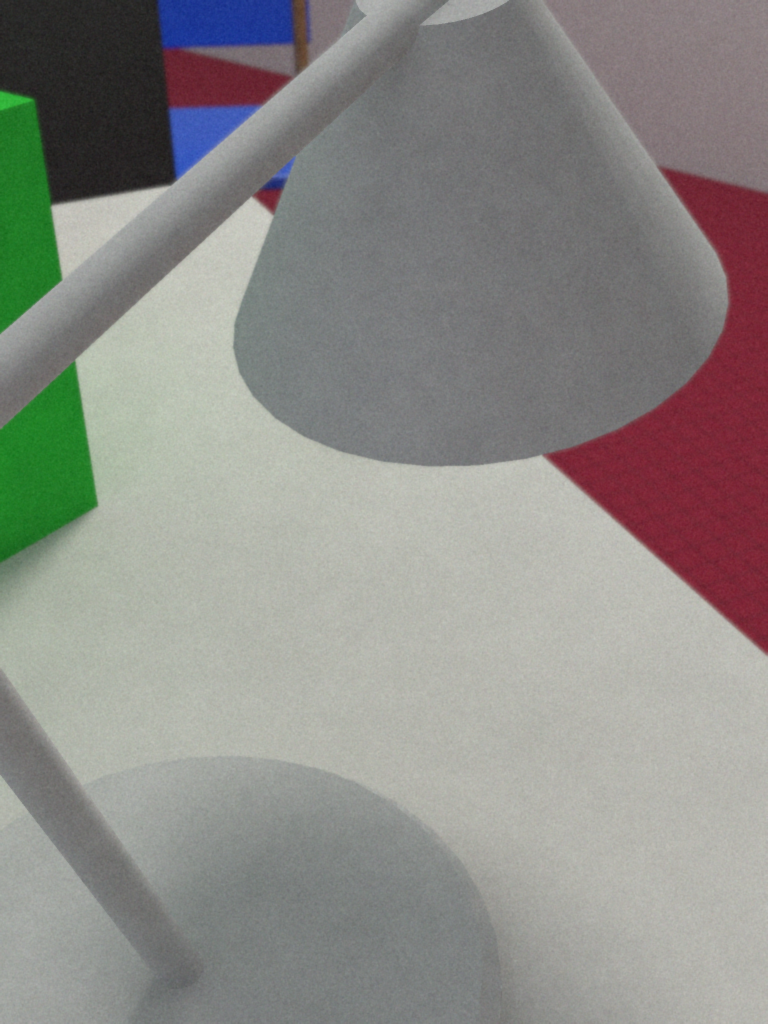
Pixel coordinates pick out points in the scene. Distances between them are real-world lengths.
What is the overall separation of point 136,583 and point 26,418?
0.250 ft

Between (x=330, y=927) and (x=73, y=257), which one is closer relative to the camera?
(x=330, y=927)

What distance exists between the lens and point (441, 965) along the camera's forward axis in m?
0.351

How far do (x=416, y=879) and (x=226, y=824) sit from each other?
0.059 metres

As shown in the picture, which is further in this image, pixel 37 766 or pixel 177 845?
pixel 177 845

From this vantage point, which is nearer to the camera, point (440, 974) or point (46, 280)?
point (440, 974)

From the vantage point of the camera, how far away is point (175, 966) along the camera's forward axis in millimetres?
338

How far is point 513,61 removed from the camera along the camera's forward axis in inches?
12.30

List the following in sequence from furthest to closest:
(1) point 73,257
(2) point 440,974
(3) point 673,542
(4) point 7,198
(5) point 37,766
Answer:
(3) point 673,542 → (1) point 73,257 → (4) point 7,198 → (2) point 440,974 → (5) point 37,766

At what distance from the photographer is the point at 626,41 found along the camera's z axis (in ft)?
11.995

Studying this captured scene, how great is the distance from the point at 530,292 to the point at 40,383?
13.0 cm

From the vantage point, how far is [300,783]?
1.335ft

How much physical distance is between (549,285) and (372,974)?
179 mm

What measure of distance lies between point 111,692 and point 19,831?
0.085 m

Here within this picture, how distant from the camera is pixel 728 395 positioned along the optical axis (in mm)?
2630

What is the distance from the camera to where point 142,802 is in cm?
40.2

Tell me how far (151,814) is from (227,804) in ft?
0.073

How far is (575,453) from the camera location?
245.7cm

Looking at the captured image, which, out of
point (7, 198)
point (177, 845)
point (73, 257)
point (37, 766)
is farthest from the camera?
point (73, 257)

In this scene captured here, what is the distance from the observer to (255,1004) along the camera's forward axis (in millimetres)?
342

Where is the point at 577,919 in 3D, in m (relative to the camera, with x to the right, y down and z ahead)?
(0.055, 0.115, 0.385)

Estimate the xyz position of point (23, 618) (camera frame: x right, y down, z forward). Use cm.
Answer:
(-13.4, 4.0, 50.8)

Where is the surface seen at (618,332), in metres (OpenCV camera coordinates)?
(0.057, -0.044, 0.333)
